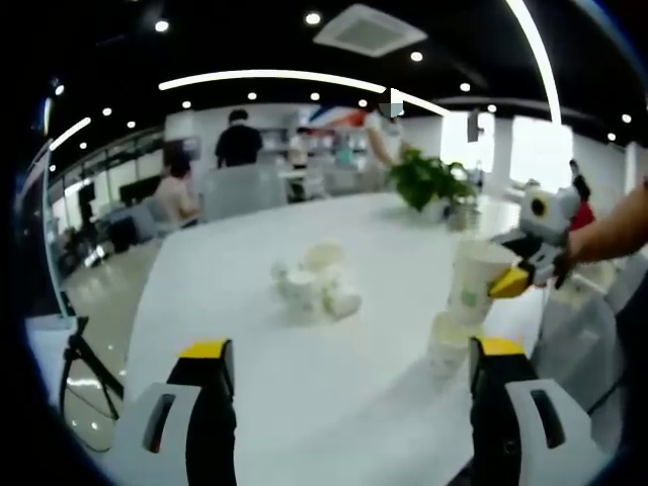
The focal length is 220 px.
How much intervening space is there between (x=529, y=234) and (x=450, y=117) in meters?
6.23

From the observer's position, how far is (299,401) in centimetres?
22.5

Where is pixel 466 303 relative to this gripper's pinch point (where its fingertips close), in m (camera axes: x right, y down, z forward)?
(0.124, 0.004, 0.066)

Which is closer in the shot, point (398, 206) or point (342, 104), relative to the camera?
point (398, 206)

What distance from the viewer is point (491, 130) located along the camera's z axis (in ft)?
12.75

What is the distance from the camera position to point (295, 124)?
4545 millimetres

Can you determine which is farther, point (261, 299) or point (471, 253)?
point (261, 299)

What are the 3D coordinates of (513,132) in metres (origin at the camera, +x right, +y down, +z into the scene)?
(4.037, -2.814, 3.436)

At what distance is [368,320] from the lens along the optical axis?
374mm

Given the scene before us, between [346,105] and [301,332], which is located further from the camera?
[346,105]

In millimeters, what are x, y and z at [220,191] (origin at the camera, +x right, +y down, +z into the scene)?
(-652, -296, 955)

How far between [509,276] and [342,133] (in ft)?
17.66

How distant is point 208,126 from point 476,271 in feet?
17.35

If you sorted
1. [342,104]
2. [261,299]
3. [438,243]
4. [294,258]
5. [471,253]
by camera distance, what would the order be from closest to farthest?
[471,253] < [261,299] < [294,258] < [438,243] < [342,104]

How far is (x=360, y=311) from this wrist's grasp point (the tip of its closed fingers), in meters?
0.28

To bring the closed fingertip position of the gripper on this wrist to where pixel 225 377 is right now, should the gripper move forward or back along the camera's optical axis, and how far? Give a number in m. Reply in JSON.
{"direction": "back", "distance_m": 0.048}

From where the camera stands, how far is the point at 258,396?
22.4cm

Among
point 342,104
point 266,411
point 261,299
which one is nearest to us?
point 266,411

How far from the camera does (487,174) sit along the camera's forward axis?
14.451 feet

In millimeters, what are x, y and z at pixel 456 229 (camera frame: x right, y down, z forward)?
(457, -82, 815)

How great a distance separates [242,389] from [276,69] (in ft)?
13.88

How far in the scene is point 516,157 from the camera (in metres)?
3.63

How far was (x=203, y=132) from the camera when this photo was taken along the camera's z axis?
3425 mm

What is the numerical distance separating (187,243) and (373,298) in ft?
2.46

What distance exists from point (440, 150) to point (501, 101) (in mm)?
2430

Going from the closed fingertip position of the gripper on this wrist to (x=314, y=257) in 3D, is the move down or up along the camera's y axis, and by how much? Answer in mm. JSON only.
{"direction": "up", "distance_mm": 33}

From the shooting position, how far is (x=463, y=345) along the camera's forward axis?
8.48 inches
